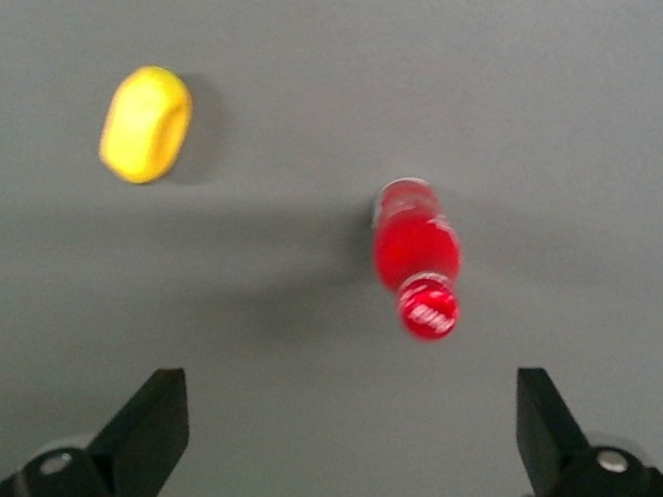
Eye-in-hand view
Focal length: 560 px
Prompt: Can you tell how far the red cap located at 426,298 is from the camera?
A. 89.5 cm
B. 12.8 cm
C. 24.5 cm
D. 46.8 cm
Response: C

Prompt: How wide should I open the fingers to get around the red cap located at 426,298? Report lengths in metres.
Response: 0.026 m

